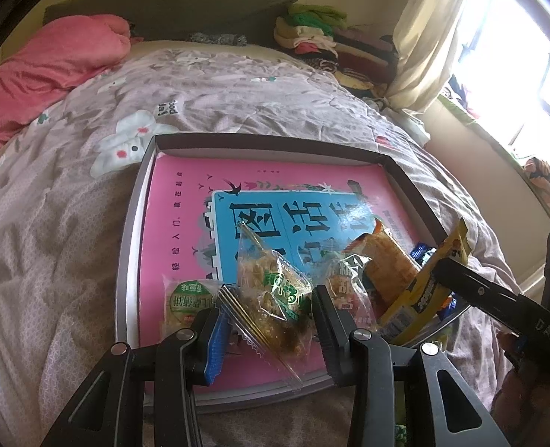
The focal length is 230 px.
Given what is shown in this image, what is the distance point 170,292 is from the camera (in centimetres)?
11.3

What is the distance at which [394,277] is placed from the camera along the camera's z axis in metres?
0.159

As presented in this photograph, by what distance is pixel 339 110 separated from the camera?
51.0 cm

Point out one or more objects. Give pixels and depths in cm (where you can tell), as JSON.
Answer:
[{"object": "orange packet", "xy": [385, 267], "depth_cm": 16.4}, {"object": "flowered bedcover", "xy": [243, 99], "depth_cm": 40.3}, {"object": "curtain", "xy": [422, 43]}, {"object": "pink quilt", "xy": [50, 62]}, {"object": "green label", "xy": [277, 293], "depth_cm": 10.4}, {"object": "round green-labelled packet", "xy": [184, 304], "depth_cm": 11.0}]

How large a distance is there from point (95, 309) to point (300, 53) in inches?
67.67

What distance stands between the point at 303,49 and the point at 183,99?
138.4cm

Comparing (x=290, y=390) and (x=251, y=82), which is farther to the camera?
(x=251, y=82)

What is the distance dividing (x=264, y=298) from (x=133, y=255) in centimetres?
9.9

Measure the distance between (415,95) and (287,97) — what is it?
1.389m

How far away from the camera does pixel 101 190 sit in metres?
0.161

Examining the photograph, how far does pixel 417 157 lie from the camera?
449mm

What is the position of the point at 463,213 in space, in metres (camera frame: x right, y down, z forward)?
(0.325, -0.020, 0.299)

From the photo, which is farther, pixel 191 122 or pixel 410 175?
pixel 410 175

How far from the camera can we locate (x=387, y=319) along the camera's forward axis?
0.478 ft

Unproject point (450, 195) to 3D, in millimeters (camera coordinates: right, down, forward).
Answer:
(335, -56, 344)

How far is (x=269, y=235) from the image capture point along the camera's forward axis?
188 mm

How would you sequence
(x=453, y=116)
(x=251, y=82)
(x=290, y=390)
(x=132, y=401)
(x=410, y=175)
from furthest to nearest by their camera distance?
(x=453, y=116) > (x=251, y=82) > (x=410, y=175) > (x=290, y=390) > (x=132, y=401)

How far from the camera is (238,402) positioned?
0.087m
